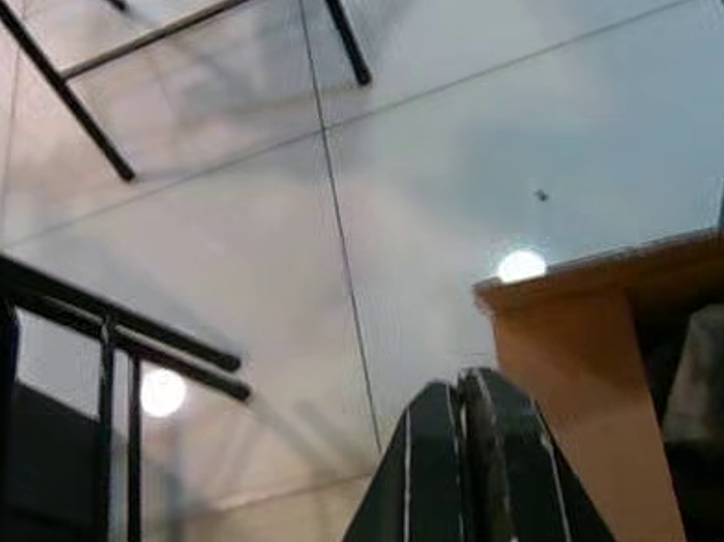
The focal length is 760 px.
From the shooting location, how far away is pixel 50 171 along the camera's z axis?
1.148 m

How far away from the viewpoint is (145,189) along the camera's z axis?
1.070 metres

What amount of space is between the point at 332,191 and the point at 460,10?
31.6cm

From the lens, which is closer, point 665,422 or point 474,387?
point 474,387

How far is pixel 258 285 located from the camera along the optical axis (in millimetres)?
938

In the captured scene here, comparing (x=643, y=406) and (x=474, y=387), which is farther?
(x=643, y=406)

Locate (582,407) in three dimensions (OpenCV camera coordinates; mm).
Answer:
(132, 82, 440)

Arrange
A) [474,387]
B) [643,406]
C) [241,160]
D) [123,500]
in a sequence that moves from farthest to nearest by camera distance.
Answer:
[241,160] > [123,500] > [643,406] > [474,387]

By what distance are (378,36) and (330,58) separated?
0.243 ft

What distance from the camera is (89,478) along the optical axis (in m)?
0.817

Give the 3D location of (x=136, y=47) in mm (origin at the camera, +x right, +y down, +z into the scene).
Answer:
(-283, -280, 981)

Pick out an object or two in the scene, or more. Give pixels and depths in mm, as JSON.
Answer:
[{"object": "box", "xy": [587, 363], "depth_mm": 450}]

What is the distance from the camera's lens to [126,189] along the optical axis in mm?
1082

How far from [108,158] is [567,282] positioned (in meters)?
0.796

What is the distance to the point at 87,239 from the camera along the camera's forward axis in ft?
3.467

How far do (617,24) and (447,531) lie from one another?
992mm

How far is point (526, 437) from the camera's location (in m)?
0.077

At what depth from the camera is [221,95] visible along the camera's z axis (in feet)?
3.649
